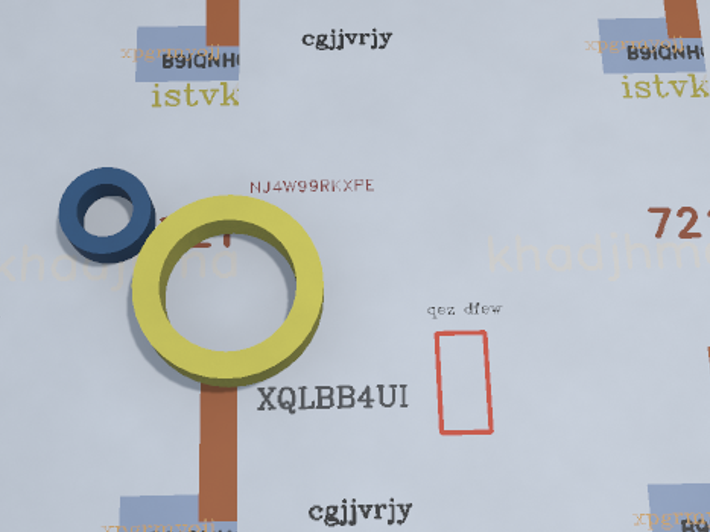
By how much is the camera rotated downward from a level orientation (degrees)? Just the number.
72
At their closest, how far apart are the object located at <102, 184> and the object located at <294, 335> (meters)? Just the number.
0.006
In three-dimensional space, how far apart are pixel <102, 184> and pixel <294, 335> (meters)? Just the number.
0.143
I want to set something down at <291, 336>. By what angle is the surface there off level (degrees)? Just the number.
0
